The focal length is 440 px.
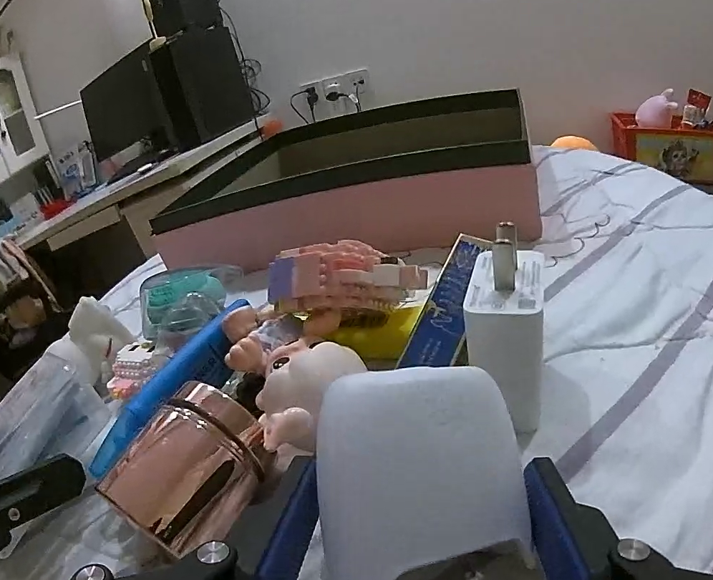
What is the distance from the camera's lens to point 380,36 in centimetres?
122.6

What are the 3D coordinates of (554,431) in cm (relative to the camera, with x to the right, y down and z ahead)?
(6.2, 4.4, 12.5)

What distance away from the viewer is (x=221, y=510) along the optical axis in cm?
11.9

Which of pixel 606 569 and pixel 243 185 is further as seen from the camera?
pixel 243 185

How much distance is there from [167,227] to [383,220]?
0.556ft

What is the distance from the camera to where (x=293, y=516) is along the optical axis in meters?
0.083

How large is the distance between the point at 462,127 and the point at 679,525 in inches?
16.16

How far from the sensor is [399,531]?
0.084 metres

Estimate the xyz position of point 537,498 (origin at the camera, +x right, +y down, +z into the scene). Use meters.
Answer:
(0.041, 0.047, 0.086)

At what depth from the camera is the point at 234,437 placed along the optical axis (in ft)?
0.424

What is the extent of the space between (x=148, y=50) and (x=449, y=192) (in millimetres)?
1333

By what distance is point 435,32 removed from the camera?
3.830ft

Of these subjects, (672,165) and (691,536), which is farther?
(672,165)

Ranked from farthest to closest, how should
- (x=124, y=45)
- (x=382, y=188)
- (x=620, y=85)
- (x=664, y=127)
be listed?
(x=124, y=45) > (x=620, y=85) > (x=664, y=127) > (x=382, y=188)

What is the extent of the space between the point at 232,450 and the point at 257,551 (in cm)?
6.0

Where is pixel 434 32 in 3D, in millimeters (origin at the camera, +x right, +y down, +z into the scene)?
(204, -792, 1168)

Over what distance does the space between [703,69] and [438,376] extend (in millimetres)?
1460

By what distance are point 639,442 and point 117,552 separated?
19.0 centimetres

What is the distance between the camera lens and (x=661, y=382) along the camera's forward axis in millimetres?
124

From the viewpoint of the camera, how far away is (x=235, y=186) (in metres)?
0.422

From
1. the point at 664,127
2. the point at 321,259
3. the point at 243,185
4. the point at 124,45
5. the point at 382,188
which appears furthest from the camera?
the point at 124,45

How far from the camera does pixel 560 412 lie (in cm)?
13.1

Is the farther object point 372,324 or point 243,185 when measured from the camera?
point 243,185
